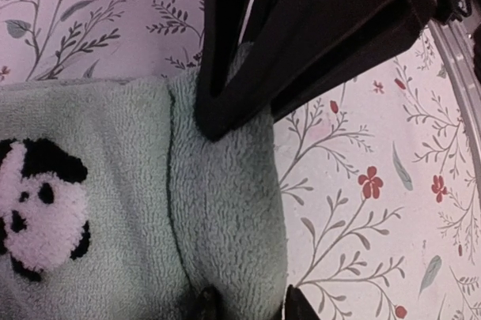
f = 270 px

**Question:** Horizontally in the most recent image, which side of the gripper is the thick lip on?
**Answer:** right

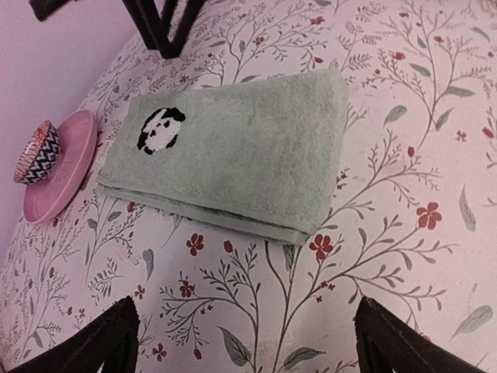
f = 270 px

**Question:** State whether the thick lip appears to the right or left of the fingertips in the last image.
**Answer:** left

